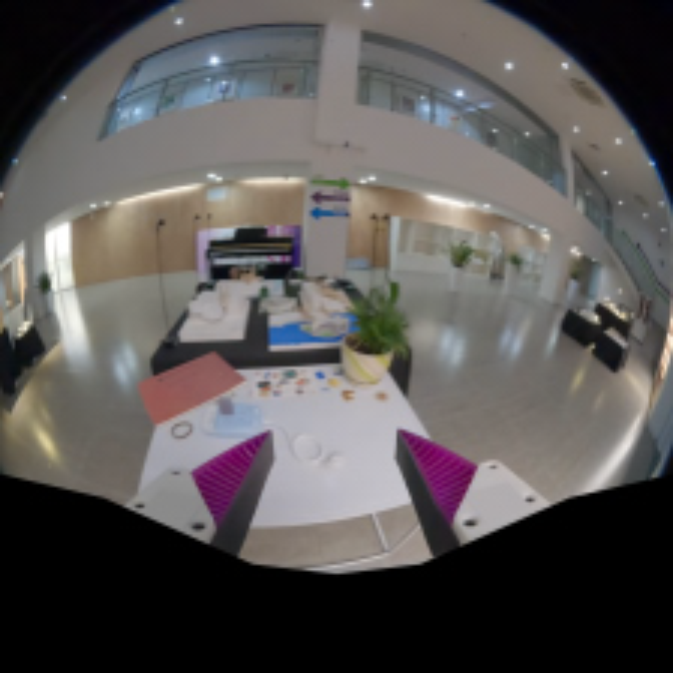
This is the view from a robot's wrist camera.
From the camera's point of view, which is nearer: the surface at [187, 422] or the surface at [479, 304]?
The surface at [187, 422] is closer to the camera.
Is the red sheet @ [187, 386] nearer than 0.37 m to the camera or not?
no
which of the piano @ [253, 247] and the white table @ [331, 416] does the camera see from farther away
It would be the piano.
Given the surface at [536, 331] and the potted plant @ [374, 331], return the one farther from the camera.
I think the surface at [536, 331].
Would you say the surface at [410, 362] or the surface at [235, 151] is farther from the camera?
That's the surface at [235, 151].
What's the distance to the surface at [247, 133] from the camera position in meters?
That's 2.66 m.
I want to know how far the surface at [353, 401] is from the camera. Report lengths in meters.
Its depth is about 0.85 m.
